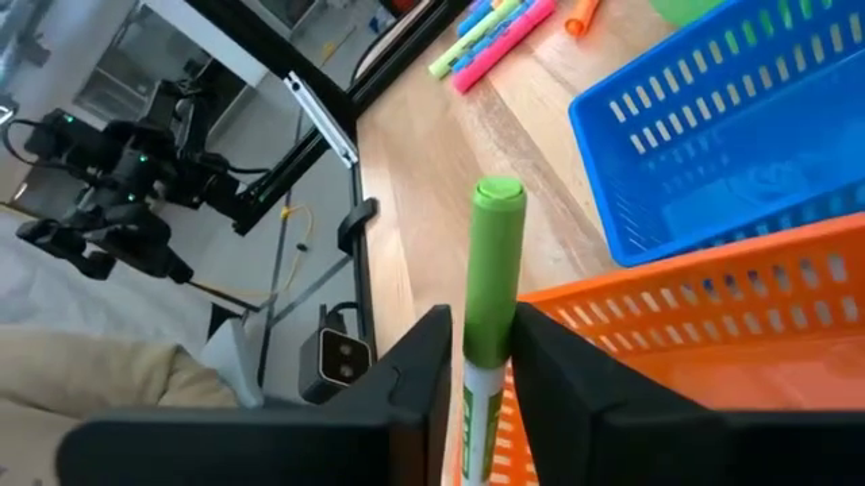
- Up/down (gripper camera) from the gripper's centerline to the green marker at x=493, y=257: Up.
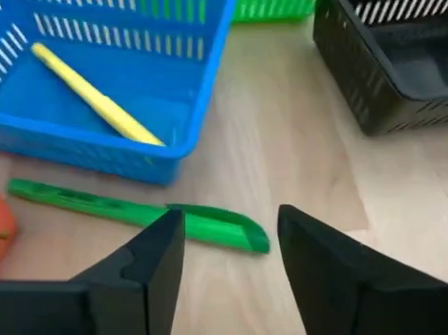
- Up/down (gripper camera) from the gripper's centerline to the yellow marker at x=96, y=94: Up.
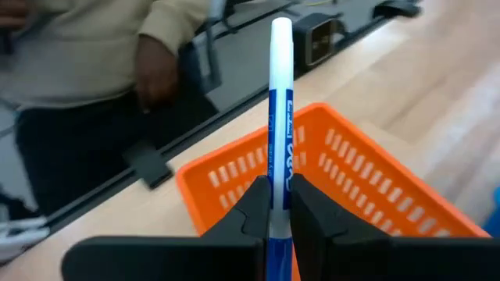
- Up/down (gripper camera) from the gripper's centerline to the orange basket at x=367, y=187: Down.
